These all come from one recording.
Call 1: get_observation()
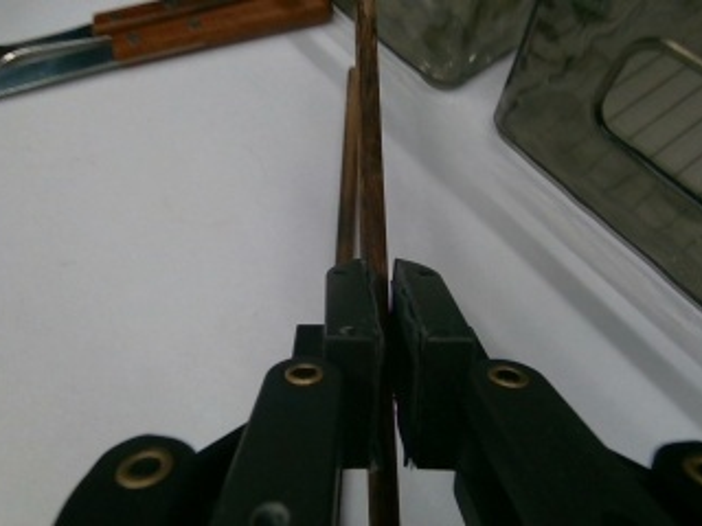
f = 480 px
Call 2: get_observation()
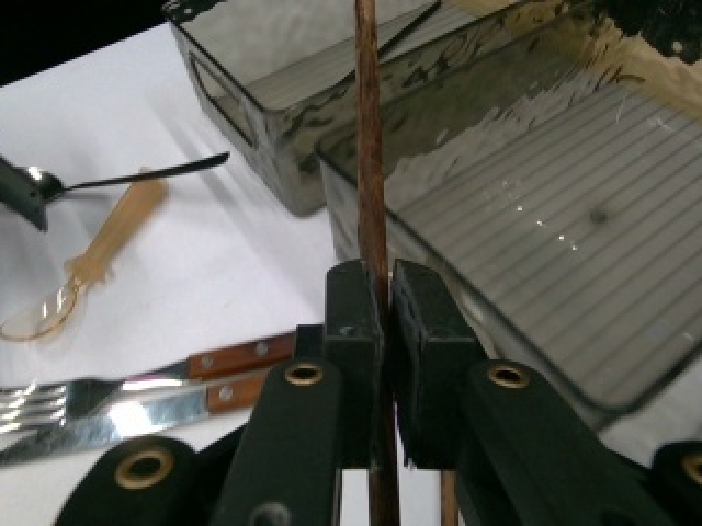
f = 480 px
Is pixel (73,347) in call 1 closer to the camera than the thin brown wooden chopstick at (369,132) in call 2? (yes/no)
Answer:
No.
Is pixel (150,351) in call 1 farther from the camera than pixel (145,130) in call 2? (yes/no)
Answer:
No.
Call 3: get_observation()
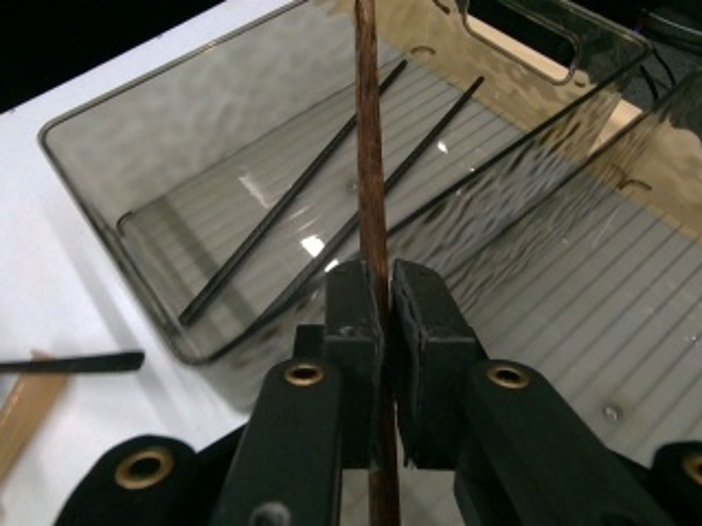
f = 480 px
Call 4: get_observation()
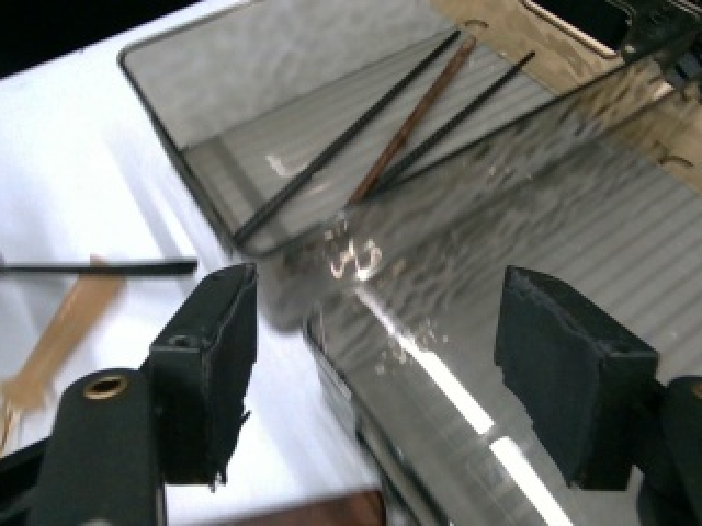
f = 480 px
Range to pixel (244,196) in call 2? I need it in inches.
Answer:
11.9 in.
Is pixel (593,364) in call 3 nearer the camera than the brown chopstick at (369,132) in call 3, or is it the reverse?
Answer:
The brown chopstick at (369,132) in call 3.
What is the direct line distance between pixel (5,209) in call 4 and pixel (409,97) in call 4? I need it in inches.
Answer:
10.6 in.
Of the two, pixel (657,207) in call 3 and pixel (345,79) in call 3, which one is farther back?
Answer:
Pixel (345,79) in call 3.
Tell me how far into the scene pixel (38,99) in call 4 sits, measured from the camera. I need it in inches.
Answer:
13.4 in.
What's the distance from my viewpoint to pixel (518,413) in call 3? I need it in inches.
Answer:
2.4 in.
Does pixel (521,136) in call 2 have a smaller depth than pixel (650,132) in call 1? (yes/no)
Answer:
No.
